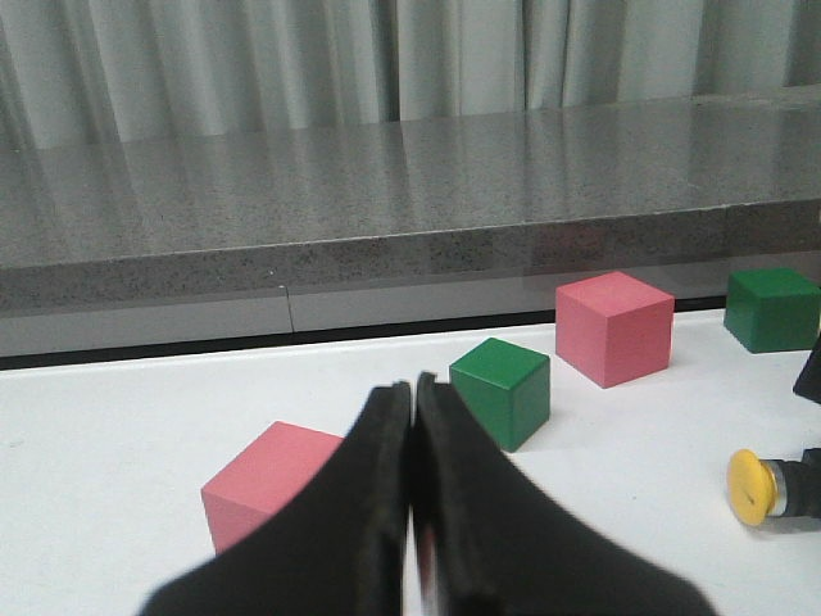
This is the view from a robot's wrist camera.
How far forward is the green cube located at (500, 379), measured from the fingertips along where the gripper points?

roughly 0.249m

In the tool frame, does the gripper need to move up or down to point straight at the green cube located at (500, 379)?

down

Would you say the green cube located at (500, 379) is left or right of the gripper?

right

